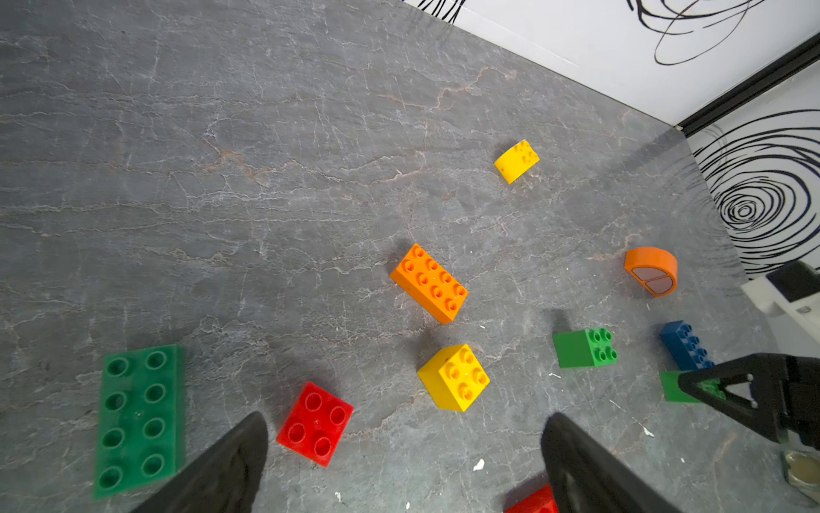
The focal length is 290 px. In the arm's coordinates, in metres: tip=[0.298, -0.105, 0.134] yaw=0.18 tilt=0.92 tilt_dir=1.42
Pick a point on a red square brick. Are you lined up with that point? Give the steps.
Red square brick: at (315, 424)
Where the gripper would land, going straight down: (348, 405)
Offset right in the image ≈ -0.018 m
Offset up in the image ≈ -0.008 m
Image right, in the arm's axes = (cos(yaw), sin(yaw)) = (cos(0.18), sin(0.18)) = (0.984, 0.179)
Image up, in the arm's axes = (-sin(yaw), cos(yaw)) = (-0.179, 0.984)
Move = offset right × image right + offset up × image up = -0.018 × (0.984, 0.179) + (-0.008) × (-0.179, 0.984) = (-0.016, -0.011) m
Target = tip + move = (0.298, -0.105) + (-0.016, -0.011) = (0.282, -0.116) m
Length of the move = √((-0.016)² + (-0.011)²) = 0.019 m
Lined up (within 0.02 m)? 0.019 < 0.02, so yes
